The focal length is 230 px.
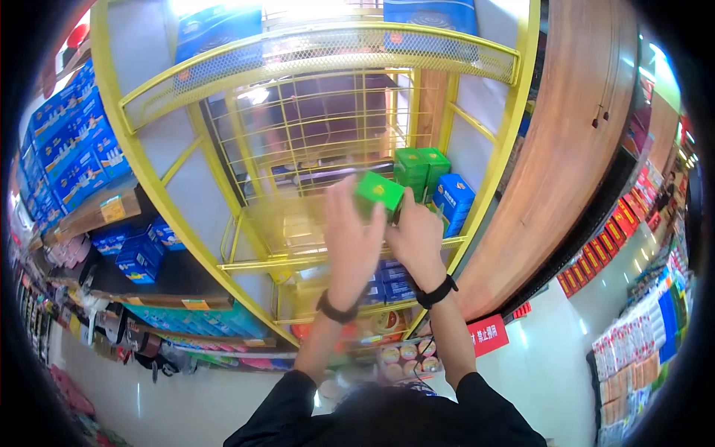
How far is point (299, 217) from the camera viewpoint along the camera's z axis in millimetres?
918

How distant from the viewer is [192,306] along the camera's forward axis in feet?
1.520

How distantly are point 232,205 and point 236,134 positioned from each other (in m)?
0.200

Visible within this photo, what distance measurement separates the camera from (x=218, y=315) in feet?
1.869

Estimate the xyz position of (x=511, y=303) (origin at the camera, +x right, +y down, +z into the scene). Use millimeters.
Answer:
(789, 431, 901)

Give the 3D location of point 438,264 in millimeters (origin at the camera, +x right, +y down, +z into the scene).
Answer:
(128, 72, 334)

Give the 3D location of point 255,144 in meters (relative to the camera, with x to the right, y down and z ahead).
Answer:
(-0.276, -0.207, 0.567)

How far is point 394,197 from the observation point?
13.76 inches

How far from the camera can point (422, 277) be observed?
32.5 cm

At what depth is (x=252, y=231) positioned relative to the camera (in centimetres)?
54.5

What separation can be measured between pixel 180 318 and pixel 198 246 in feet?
1.799

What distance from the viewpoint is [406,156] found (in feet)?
1.424

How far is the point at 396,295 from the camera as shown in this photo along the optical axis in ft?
1.972

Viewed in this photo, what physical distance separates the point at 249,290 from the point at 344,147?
1.454 ft

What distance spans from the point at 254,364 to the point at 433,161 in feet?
4.592

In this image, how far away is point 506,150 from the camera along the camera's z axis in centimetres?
25.4

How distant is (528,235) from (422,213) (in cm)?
38.6
